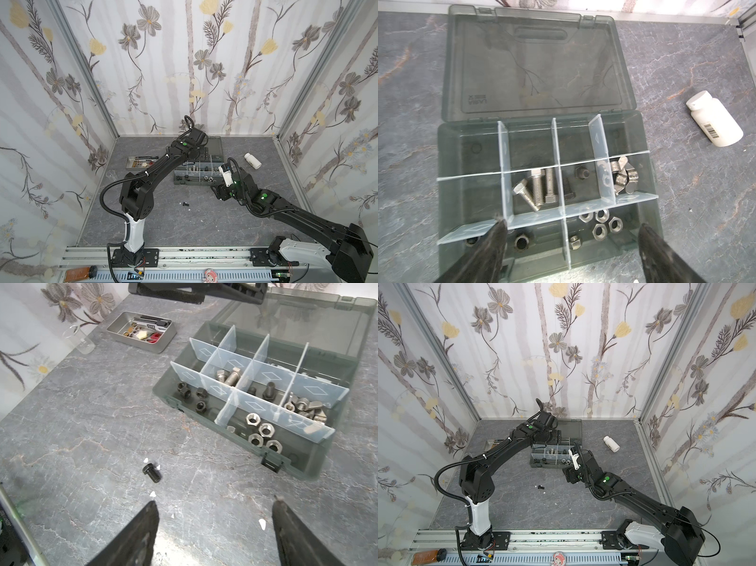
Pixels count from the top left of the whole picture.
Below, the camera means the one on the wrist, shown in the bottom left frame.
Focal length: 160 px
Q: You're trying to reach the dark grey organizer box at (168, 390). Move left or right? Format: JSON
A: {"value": "left"}
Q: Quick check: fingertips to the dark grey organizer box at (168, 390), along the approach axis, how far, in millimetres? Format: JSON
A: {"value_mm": 262}
